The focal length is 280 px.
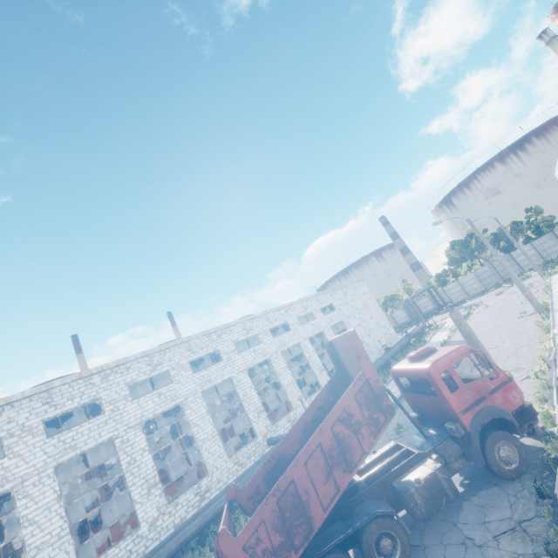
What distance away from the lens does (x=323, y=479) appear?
7508mm

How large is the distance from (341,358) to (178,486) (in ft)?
57.9

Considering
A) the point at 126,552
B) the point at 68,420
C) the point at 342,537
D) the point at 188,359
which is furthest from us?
the point at 68,420

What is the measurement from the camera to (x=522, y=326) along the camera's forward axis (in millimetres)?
20484

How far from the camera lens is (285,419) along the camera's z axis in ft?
80.0

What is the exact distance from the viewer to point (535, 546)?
614 cm

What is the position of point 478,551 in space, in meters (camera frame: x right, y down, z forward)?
(4.77, 6.53, 6.68)

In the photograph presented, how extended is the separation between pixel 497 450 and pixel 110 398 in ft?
65.9

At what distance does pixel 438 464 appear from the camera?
312 inches

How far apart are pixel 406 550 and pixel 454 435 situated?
3.30 metres

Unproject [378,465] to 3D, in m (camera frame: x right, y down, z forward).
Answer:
(3.44, 6.41, 9.60)

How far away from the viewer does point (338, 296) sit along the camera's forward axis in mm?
38594

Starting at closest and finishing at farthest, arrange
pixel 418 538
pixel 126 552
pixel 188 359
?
pixel 418 538, pixel 126 552, pixel 188 359

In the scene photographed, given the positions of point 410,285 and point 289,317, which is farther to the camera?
point 410,285

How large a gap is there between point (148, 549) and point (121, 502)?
13936 mm

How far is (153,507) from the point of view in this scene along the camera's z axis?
16.5m

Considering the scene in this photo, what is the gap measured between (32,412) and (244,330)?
50.9 ft

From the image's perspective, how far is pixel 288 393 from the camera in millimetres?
25906

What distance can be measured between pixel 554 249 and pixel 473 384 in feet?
160

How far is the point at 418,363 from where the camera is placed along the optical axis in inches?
386

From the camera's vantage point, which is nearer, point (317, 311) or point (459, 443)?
point (459, 443)

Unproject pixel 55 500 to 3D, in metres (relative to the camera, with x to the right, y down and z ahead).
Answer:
(-11.62, 11.49, 14.50)

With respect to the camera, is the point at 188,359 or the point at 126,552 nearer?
the point at 126,552
